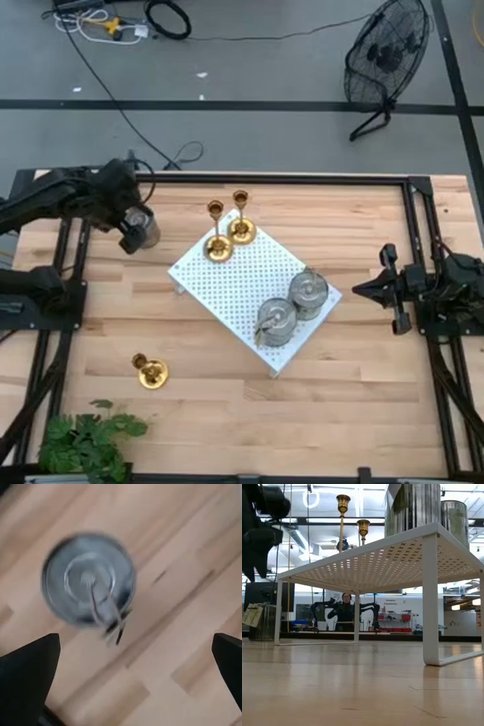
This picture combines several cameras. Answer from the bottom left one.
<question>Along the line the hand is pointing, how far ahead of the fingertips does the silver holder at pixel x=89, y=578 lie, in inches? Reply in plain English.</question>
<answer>The gripper's remaining advance to be level with the silver holder at pixel x=89, y=578 is 2.9 inches.</answer>
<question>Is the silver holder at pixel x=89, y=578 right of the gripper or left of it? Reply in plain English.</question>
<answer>Relative to the end effector, the silver holder at pixel x=89, y=578 falls on the left.</answer>
